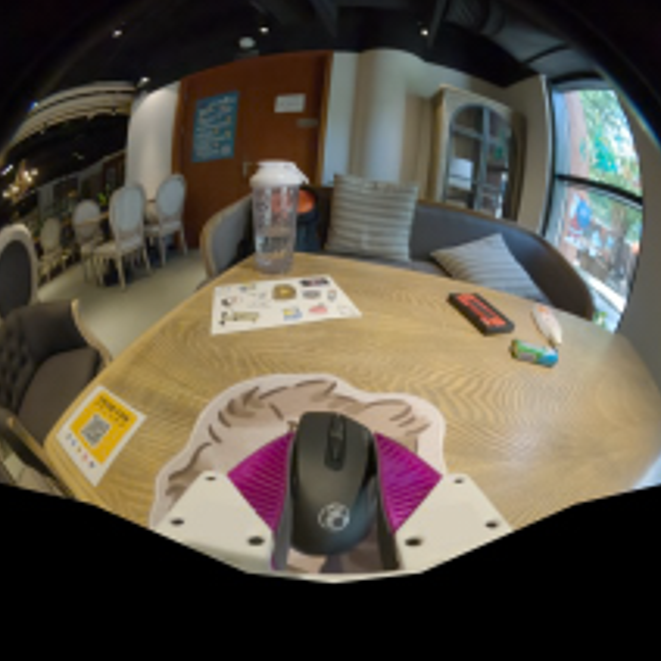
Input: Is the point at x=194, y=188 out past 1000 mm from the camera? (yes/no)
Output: Yes.
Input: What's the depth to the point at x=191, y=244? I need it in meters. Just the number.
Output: 3.040
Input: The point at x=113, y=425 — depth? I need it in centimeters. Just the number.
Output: 19.9
